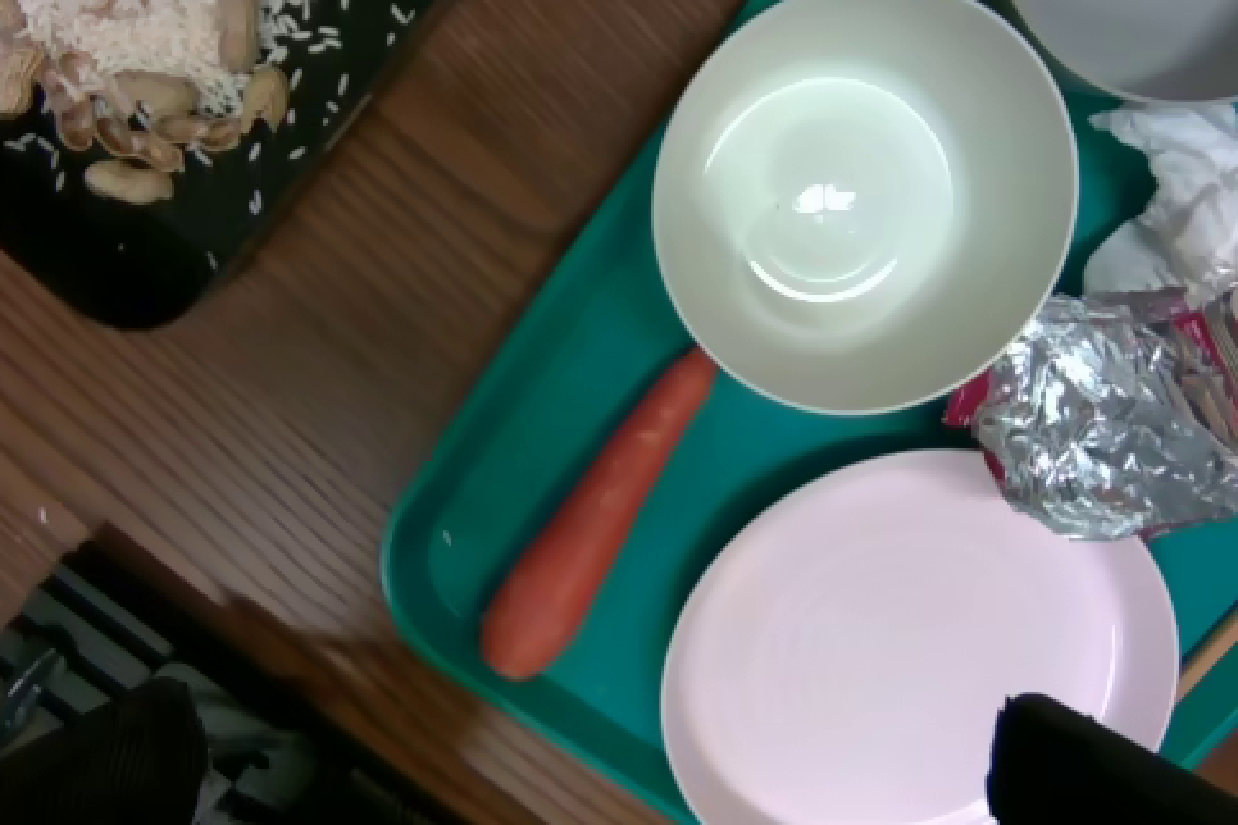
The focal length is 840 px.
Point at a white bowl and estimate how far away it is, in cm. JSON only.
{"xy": [867, 170], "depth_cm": 27.2}
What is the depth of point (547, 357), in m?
0.288
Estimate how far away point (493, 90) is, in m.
0.271
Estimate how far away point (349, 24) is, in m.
0.261
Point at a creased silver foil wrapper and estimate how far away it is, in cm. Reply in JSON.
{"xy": [1123, 418], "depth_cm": 24.9}
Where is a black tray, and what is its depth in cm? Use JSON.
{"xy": [132, 262], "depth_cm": 28.0}
